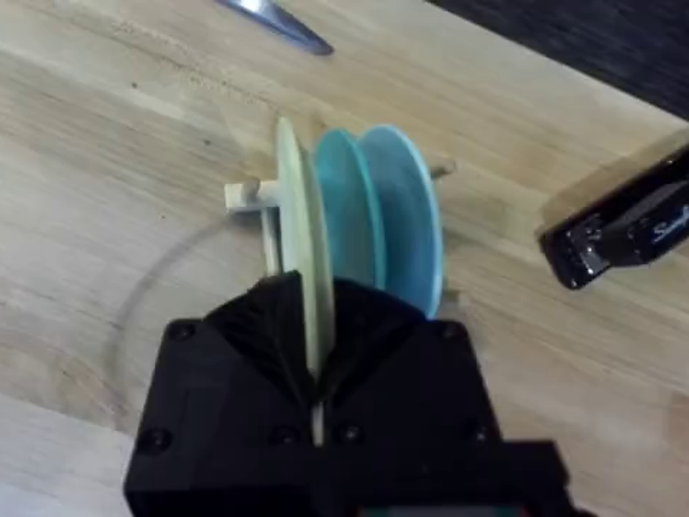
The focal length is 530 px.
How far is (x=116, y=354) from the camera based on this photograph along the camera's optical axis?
0.984 ft

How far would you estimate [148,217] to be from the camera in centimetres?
30.4

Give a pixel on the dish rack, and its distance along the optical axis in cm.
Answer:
(251, 194), 29.9 cm

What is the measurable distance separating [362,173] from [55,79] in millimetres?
200

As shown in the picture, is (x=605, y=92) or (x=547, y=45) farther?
(x=547, y=45)

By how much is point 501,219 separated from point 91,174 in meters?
0.26

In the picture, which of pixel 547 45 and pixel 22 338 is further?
pixel 547 45

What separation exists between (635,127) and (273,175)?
0.25 metres

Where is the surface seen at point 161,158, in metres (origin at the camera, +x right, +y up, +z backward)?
(-0.109, 0.060, -0.306)

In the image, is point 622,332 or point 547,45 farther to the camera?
point 547,45

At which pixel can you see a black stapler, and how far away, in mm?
(649,216), 304 mm

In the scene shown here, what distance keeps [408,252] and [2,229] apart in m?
0.23

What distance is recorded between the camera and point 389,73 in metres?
0.34

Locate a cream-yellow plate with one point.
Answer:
(305, 236)

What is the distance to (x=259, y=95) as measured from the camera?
1.043 ft

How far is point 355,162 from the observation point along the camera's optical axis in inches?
9.02

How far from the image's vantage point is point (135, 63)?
30.2 centimetres

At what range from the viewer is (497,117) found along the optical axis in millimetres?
351

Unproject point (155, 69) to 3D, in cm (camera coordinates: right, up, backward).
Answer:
(-11.3, 11.3, -30.5)

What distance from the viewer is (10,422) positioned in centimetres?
28.7
